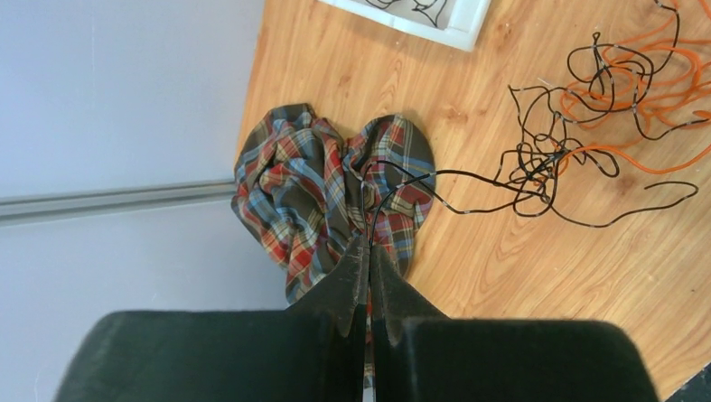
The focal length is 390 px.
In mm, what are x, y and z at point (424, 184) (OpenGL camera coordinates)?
(76, 18, -427)

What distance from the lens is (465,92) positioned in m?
0.390

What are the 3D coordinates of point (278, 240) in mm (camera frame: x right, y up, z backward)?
(-104, -54, -536)

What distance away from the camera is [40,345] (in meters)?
0.446

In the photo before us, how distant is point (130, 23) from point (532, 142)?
0.548 meters

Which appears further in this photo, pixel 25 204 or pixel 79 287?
pixel 25 204

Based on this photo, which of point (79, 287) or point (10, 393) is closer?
point (10, 393)

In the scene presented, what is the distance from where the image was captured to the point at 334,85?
1.757ft

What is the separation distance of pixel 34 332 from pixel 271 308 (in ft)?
0.898

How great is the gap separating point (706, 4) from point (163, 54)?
2.083ft

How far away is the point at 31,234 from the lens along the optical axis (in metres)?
0.567

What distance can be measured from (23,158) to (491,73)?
24.85 inches

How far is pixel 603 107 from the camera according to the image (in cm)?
30.0

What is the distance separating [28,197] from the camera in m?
0.592

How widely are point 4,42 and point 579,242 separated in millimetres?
675

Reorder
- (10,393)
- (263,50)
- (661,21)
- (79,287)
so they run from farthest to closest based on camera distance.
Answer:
1. (263,50)
2. (79,287)
3. (10,393)
4. (661,21)

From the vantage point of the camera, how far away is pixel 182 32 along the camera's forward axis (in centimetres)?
59.3

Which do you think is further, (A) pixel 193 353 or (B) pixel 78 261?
(B) pixel 78 261

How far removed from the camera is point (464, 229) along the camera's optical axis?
410 mm

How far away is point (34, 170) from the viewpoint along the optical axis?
0.580m

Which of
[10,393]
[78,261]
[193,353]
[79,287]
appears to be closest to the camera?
[193,353]

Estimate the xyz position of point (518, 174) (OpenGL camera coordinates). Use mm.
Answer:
(153, 25, -359)

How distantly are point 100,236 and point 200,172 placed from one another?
0.673 ft
